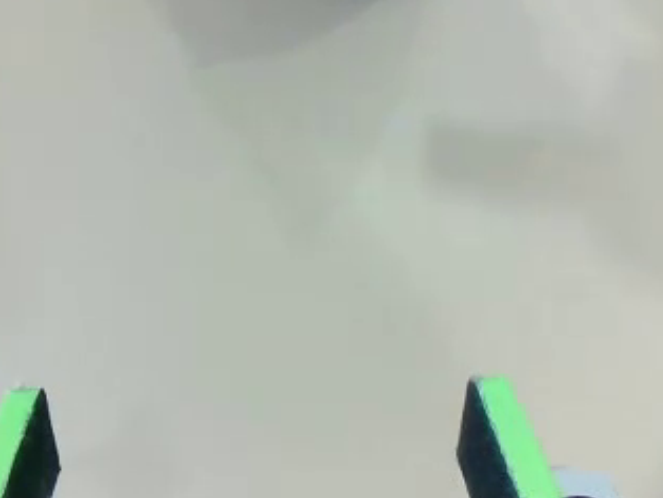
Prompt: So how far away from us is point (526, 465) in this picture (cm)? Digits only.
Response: 11.1

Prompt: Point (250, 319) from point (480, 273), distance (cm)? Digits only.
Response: 13.0

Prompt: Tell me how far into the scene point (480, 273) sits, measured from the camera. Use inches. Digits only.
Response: 15.1

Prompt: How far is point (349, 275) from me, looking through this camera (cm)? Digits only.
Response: 40.4

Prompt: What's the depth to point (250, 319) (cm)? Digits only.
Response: 42.5

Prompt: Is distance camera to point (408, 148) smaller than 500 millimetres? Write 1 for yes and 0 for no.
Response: 1

